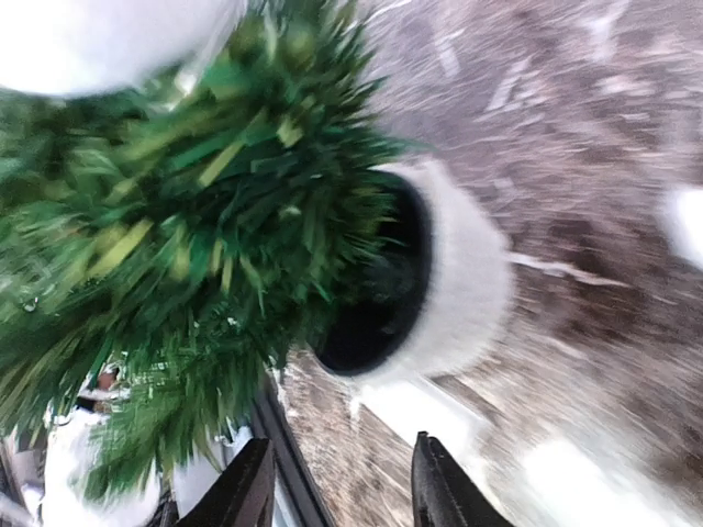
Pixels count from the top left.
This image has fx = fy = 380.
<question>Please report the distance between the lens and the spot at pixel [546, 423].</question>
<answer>Approx. 140 mm</answer>
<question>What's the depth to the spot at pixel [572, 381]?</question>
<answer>Approx. 136 mm</answer>
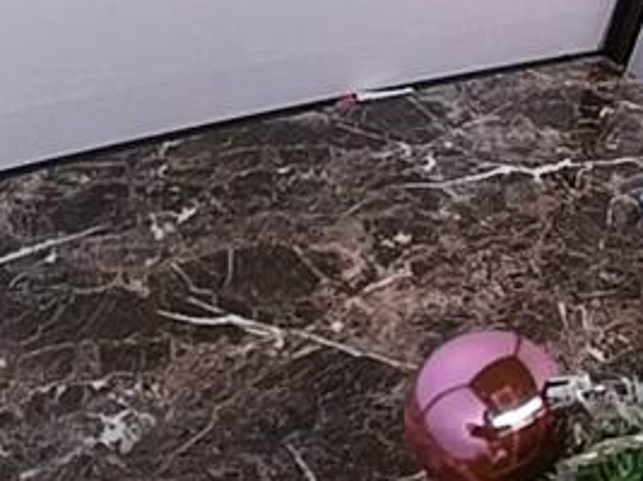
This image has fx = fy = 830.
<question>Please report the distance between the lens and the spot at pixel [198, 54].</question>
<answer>Approx. 658 mm</answer>
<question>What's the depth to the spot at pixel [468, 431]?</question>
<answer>Approx. 211 mm</answer>
